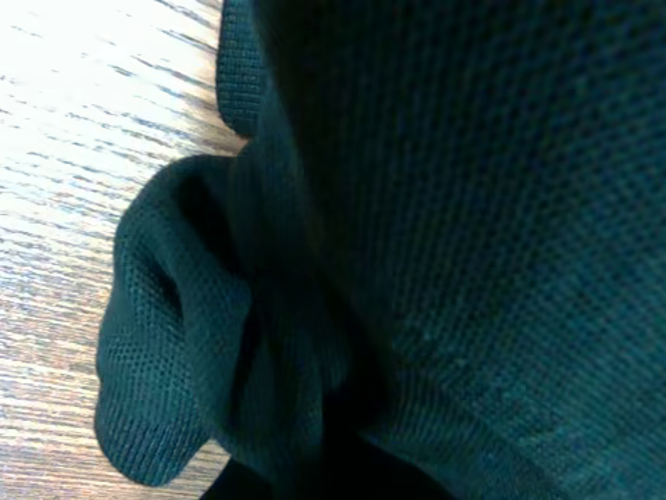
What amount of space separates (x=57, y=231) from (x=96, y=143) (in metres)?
0.017

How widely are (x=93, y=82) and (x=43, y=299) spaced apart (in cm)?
4.1

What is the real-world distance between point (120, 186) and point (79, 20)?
27mm

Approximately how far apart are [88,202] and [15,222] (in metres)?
0.013

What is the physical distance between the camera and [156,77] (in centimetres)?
7.3

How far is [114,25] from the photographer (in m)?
0.069

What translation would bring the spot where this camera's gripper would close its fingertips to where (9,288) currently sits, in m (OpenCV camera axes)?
(-0.052, -0.027, -0.017)

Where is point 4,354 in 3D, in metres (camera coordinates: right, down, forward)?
(-0.063, 0.020, 0.082)

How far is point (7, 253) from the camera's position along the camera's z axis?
0.250ft

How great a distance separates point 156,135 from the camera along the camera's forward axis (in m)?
0.076

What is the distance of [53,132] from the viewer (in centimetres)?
7.2

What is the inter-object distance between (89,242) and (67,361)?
2.6 centimetres

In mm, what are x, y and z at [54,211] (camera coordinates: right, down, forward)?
(-49, -7, 76)

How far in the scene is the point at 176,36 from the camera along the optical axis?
7.2 centimetres

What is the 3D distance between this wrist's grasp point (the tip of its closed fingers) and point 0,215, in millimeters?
68

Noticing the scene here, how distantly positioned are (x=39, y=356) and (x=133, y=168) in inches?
1.65

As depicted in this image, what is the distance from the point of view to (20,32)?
66 mm

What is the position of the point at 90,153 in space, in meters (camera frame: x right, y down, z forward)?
(-0.041, -0.017, 0.074)

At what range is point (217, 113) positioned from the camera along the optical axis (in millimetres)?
77

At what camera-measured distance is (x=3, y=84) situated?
0.223 feet
